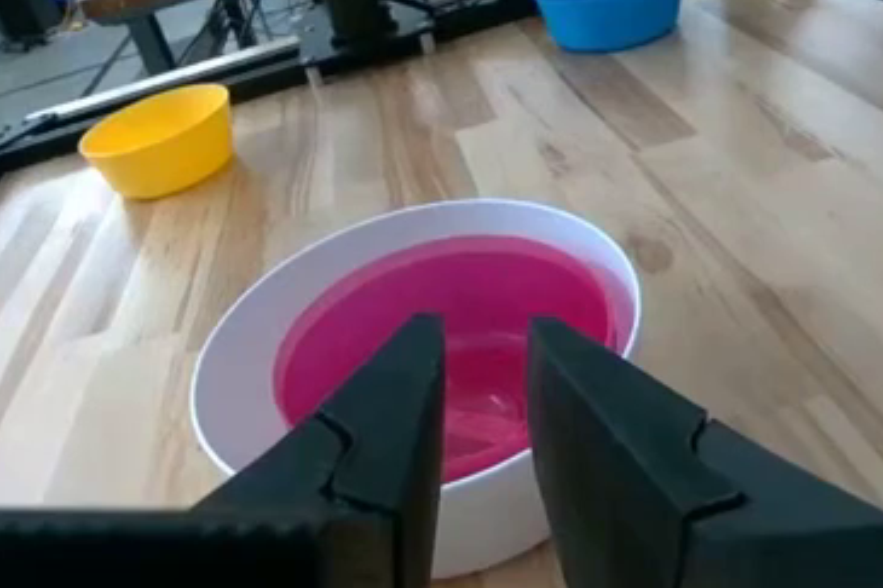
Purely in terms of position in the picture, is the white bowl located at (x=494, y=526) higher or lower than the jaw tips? Lower
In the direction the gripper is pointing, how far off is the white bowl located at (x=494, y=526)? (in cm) About 8.6 cm
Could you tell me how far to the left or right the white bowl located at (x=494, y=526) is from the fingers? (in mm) 12 mm right
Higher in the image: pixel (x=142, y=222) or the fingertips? Pixel (x=142, y=222)
